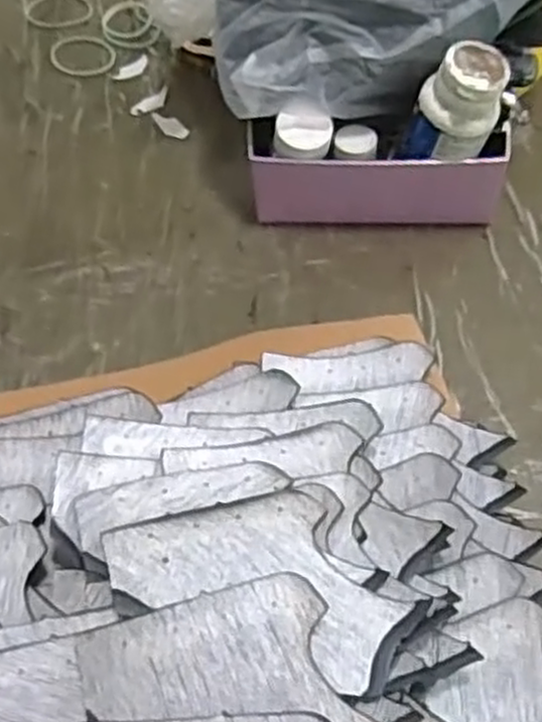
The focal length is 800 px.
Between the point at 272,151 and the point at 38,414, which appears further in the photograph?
the point at 272,151

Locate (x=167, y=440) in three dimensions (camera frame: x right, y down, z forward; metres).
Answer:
(-0.055, 0.043, 0.427)

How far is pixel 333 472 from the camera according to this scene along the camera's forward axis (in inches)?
16.28

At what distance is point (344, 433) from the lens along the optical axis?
42.8cm

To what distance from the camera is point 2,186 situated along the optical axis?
61.0 centimetres

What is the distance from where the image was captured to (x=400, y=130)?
558mm

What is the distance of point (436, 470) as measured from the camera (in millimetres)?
416

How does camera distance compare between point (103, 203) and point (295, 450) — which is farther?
point (103, 203)

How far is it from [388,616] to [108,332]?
0.273m

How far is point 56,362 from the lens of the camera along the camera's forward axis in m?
0.519

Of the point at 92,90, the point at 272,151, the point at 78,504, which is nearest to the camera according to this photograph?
the point at 78,504

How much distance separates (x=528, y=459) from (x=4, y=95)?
0.503m

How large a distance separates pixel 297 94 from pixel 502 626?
335 mm

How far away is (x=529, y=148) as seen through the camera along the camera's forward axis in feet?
1.955

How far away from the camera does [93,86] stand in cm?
67.2

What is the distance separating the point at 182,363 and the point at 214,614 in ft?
0.689

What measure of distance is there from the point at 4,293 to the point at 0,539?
213mm

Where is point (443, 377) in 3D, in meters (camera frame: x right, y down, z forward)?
(0.106, 0.010, 0.492)

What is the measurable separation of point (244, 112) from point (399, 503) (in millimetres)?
268

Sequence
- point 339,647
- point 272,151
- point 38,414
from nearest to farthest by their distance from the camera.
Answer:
point 339,647, point 38,414, point 272,151

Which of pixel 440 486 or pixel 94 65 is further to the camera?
pixel 94 65

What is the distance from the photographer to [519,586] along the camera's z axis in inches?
15.12

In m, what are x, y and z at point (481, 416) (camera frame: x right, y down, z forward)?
(0.125, 0.033, 0.477)
